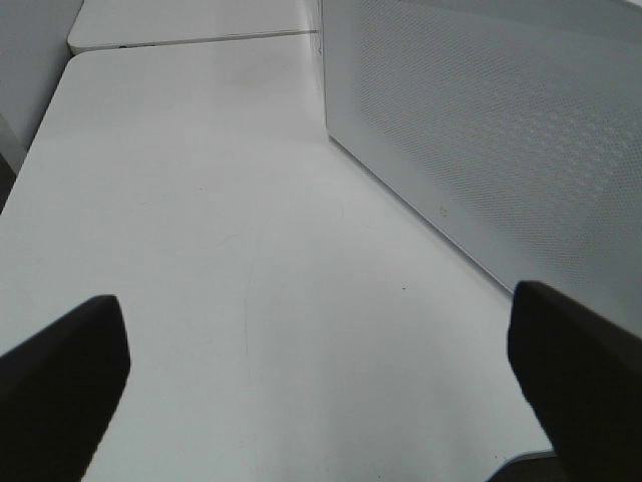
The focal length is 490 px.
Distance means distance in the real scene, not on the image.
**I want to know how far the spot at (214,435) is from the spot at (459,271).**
Just about 241 millimeters.

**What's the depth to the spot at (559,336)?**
That's 102 millimeters.

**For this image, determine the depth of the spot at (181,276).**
About 452 millimeters.

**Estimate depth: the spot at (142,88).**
Roughly 650 millimeters from the viewpoint.

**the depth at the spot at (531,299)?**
112 millimeters from the camera.

